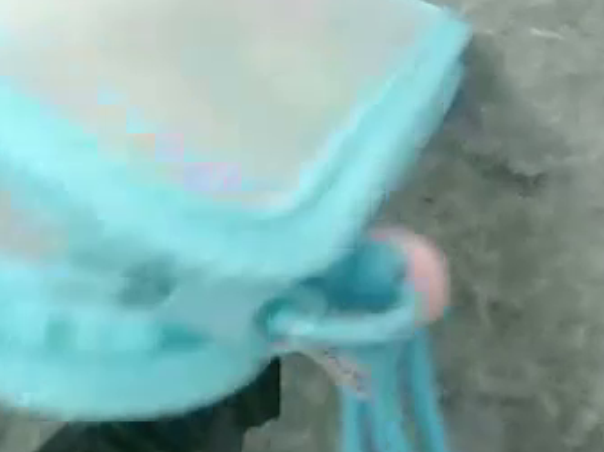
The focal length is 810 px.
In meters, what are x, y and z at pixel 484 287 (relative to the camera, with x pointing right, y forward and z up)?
(0.050, 0.220, -0.017)

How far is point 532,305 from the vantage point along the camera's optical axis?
0.22 metres

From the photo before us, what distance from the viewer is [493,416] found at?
0.673 ft

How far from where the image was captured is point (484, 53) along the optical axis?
10.09 inches

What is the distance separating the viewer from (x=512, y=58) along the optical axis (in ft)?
0.83

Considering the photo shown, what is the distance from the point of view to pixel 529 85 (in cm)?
24.9

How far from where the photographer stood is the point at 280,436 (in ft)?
0.68

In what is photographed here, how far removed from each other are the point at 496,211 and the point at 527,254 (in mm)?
15

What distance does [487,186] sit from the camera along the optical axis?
0.767 feet

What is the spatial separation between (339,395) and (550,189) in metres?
0.09

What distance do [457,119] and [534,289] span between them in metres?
0.06

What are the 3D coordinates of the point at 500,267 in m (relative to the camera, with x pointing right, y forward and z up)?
(0.055, 0.222, -0.011)

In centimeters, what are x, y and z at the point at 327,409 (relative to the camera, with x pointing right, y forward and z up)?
(0.7, 21.0, -4.7)

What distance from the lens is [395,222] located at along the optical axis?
0.23m

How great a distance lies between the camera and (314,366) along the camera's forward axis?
0.21 metres

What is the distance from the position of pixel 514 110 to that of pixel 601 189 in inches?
1.42

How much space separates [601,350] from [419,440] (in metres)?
0.06
